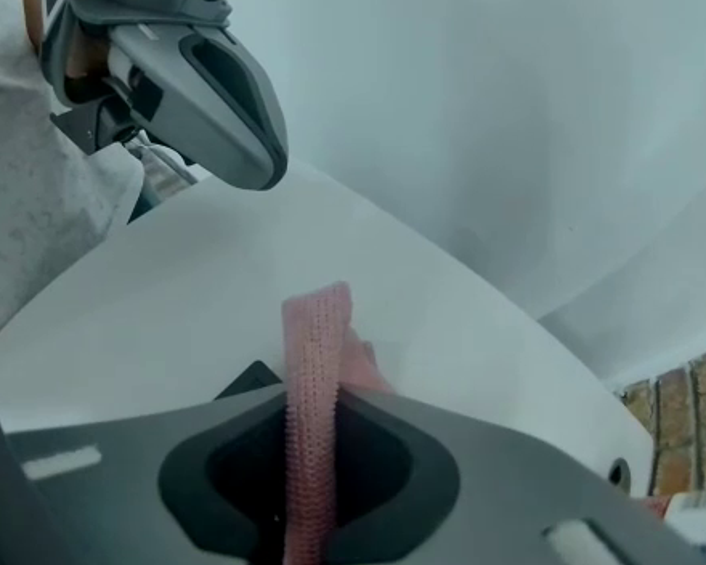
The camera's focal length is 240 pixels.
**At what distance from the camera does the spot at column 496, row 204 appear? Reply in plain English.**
That's 38.3 cm.

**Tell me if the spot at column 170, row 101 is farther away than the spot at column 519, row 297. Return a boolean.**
false

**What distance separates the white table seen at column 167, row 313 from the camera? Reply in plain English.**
The depth is 13.2 cm.

